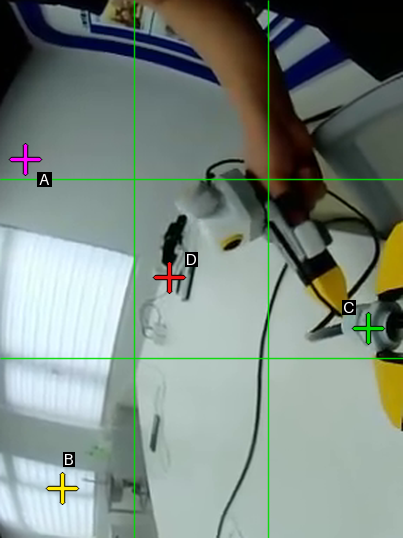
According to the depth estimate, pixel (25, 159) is 80.4 in from the camera.
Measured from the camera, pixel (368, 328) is 4.3 in away.
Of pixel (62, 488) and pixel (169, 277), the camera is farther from pixel (62, 488).
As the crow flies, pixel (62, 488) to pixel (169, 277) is 125.9 in.
